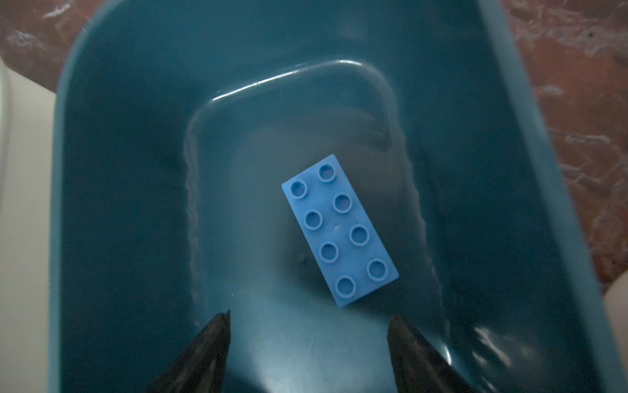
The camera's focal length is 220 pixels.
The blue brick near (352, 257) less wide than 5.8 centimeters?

Yes

